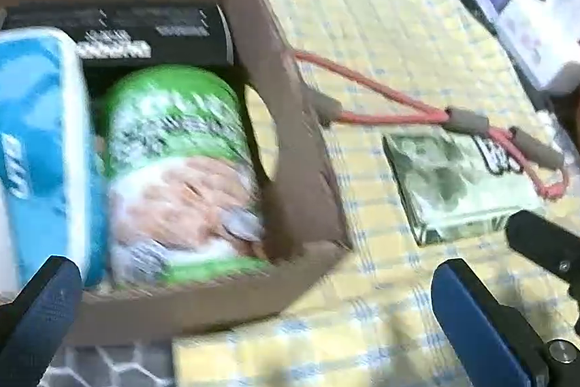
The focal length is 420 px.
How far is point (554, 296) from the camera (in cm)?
27.6
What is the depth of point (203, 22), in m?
0.32
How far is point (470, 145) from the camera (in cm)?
42.8
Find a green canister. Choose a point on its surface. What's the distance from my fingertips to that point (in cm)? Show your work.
Where the fingertips would meet: pixel (254, 250), depth ≈ 13.1 cm
Green canister: pixel (181, 176), depth ≈ 21.8 cm
Ahead = object depth - fingertip depth = 21.8 - 13.1 = 8.7 cm
Right of the fingertips ≈ -3.9 cm
Down from the fingertips ≈ -1.6 cm
Straight-line distance = sqrt(ahead^2 + right^2 + down^2) = sqrt(8.7^2 + (-3.9)^2 + (-1.6)^2) = 9.7 cm
